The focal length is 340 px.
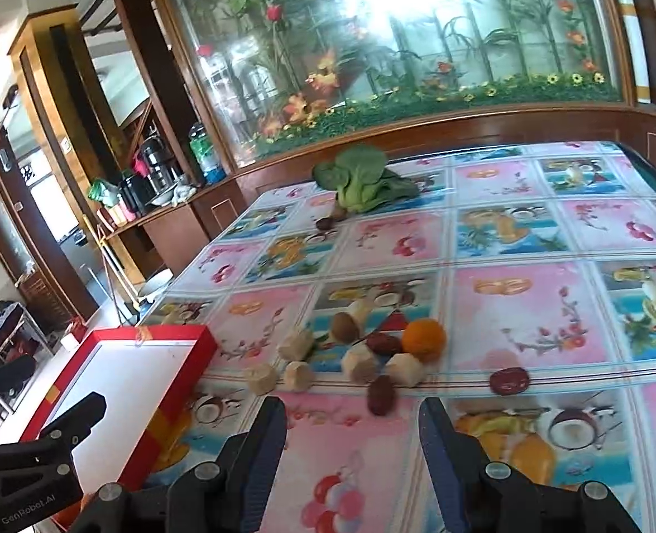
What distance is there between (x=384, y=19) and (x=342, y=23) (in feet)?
0.524

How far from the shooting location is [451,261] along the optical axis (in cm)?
32.9

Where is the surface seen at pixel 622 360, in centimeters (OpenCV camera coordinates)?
(20.1, 5.6, 16.4)

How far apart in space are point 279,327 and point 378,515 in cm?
21.5

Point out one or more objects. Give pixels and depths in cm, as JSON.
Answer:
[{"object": "brown kiwi-like fruit", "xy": [345, 327], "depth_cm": 27.7}]

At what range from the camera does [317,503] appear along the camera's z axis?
168 mm

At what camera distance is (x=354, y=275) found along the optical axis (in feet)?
1.208

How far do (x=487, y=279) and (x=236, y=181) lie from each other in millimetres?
1415

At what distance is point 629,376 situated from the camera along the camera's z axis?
0.152 metres

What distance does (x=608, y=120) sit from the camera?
2.871 feet

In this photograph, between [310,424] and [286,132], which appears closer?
[310,424]

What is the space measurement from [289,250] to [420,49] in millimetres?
1078

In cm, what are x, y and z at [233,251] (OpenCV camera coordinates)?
(-15.8, -2.7, 55.9)

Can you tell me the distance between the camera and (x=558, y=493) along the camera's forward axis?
0.183 feet

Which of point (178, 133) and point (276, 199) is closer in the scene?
point (276, 199)

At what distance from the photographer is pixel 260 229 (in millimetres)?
602

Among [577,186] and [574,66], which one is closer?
[577,186]

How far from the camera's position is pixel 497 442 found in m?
0.162
